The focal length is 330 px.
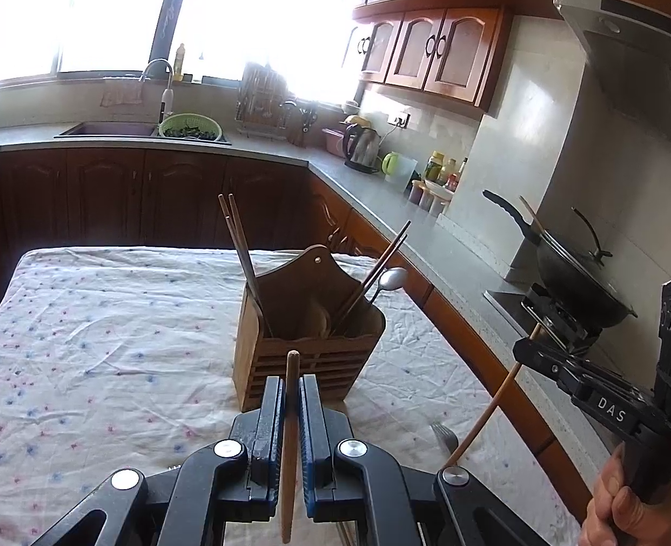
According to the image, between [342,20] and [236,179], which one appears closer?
[236,179]

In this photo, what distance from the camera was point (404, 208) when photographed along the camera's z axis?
1.218m

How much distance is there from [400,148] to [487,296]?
1.252 m

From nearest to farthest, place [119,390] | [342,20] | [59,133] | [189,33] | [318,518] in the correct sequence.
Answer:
[318,518] < [119,390] < [59,133] < [189,33] < [342,20]

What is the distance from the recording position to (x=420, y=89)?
1.202m

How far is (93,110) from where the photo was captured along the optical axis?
4.281ft

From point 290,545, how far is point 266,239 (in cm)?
146.0

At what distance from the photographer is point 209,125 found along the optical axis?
1474 millimetres

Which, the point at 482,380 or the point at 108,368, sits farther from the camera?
the point at 482,380

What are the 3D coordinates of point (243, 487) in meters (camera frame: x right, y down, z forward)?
(-0.019, 0.048, 0.061)

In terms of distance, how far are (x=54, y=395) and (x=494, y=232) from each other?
1136 millimetres

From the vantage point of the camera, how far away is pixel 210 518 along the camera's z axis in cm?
4.7

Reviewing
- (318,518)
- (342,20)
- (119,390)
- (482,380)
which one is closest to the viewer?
(318,518)

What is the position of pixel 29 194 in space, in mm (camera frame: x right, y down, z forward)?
(-1286, -383, 952)

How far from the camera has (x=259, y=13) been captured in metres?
1.572

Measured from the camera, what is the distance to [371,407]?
0.429 metres

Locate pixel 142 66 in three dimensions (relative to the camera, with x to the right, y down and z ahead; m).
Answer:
(-1.081, -1.276, 1.466)

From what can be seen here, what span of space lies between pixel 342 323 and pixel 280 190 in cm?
119.5

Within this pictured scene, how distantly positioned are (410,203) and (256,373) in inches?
45.91

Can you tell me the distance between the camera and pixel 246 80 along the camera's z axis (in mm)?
1492

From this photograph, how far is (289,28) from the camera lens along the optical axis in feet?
5.569

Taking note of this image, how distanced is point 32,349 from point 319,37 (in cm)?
225.4

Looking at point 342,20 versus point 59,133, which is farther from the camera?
point 342,20
